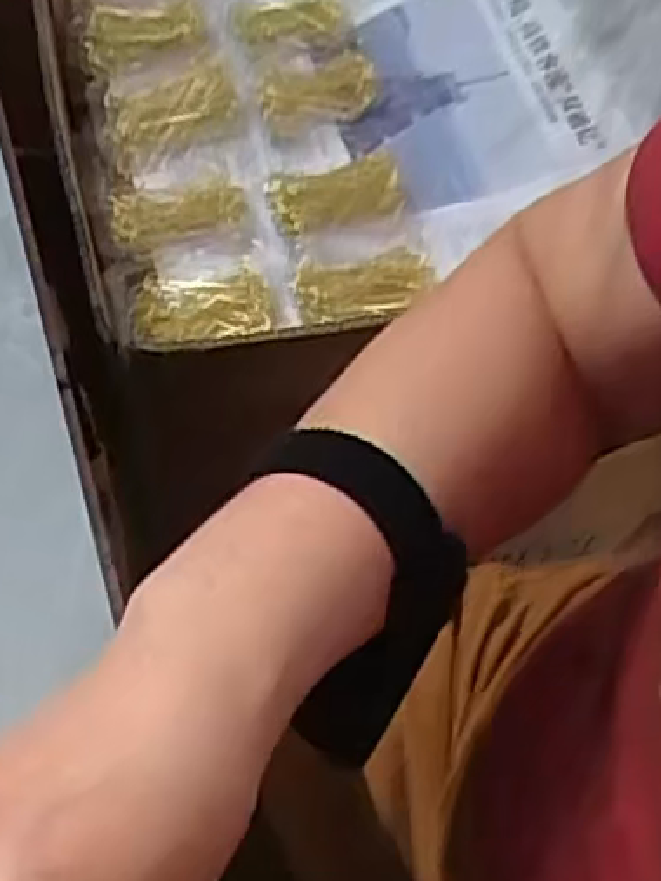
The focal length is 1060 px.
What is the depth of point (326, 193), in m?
0.557
